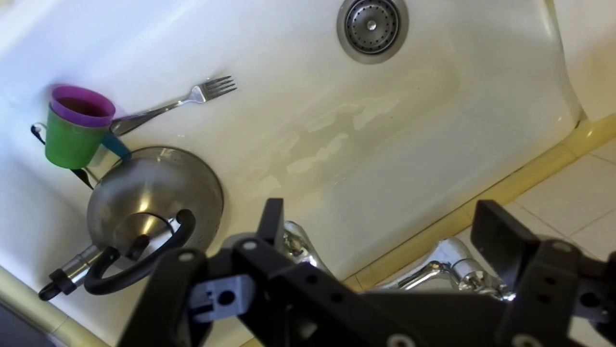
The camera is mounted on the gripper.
1. Can you estimate how far point (114, 115) is from the fork seen at (197, 95)? (in mm) Number only.
132
2. Can you estimate how far point (516, 153) is from point (571, 285)? (in mm) Number only.
444
3. Can you estimate how far point (197, 150) is from point (201, 238)? (in mm) Number only.
149
4. Can you estimate how far point (65, 266) is from point (432, 97)? (in mm) Number only.
592
5. Give the depth of the fork seen at (197, 95) relative to the camera. (in mm) Number only.
537
6. Between point (571, 285) and point (516, 153), which is further from where the shot was taken?
point (516, 153)
